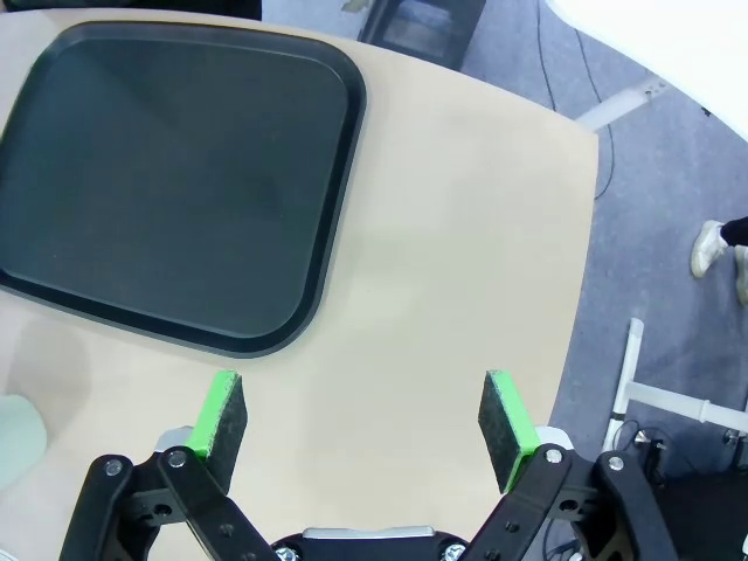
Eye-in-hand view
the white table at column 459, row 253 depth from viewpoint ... 0.340 m
